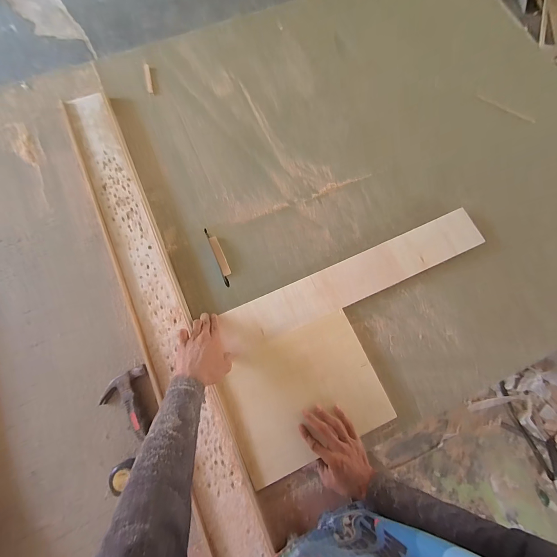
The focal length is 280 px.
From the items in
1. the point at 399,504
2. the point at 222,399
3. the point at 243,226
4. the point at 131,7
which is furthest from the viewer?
the point at 131,7

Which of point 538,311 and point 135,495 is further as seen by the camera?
point 538,311

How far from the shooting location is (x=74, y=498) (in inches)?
20.75

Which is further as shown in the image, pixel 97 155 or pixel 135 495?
pixel 97 155

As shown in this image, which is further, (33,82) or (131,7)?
(131,7)

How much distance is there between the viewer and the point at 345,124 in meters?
0.777

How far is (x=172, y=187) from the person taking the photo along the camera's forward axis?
0.728 m

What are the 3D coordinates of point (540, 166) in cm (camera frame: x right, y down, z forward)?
(66.7, -28.2, 71.7)

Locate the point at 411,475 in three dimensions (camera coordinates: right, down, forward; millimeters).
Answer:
(578, 857, 1165)

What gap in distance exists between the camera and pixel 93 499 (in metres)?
0.526

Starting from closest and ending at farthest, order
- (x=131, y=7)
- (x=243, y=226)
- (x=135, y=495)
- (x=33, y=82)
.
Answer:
(x=135, y=495) → (x=243, y=226) → (x=33, y=82) → (x=131, y=7)

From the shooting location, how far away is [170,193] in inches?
28.54

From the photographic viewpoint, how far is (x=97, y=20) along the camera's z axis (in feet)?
5.775

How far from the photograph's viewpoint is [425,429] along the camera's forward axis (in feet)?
3.977

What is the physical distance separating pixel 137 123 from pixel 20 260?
1.433 ft

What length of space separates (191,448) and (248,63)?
0.945 metres

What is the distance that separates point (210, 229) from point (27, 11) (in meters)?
2.193

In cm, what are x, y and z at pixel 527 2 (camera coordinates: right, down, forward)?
(154.7, -169.9, 180.5)

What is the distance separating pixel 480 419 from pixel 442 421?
16.3 cm

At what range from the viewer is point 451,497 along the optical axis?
3.766ft

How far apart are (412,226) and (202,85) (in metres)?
0.675

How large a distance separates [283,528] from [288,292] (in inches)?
17.97

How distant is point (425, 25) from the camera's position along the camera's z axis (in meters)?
0.868
